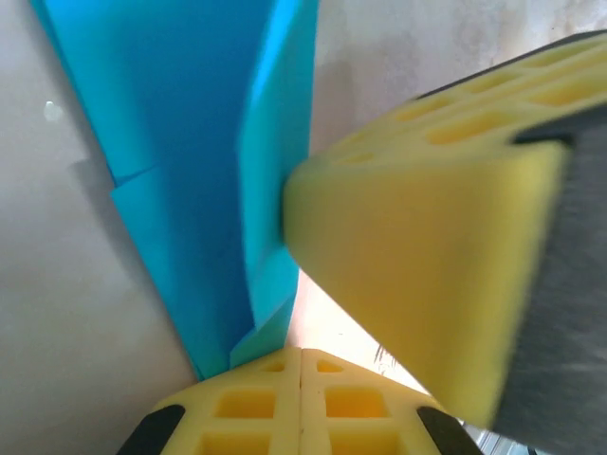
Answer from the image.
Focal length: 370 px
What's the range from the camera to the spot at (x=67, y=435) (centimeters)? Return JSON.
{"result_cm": 6.0}

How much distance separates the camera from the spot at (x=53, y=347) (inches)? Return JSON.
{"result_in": 2.2}

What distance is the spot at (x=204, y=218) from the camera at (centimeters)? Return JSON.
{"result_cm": 6.5}

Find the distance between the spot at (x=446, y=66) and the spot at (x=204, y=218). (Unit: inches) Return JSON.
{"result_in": 3.8}

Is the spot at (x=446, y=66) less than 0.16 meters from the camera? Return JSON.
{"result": true}

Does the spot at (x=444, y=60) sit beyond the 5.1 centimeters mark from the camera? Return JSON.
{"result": true}

